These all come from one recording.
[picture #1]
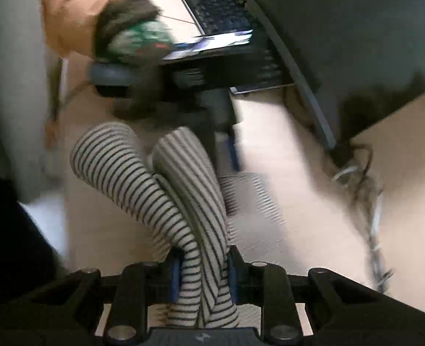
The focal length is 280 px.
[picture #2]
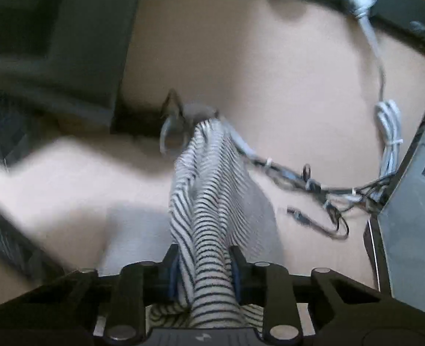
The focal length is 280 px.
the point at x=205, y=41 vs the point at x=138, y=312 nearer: point at x=138, y=312
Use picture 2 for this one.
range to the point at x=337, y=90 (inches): 15.1
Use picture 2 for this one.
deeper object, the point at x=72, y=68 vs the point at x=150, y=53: point at x=150, y=53
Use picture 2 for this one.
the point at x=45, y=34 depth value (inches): 12.3
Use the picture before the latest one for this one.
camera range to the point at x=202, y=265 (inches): 4.8
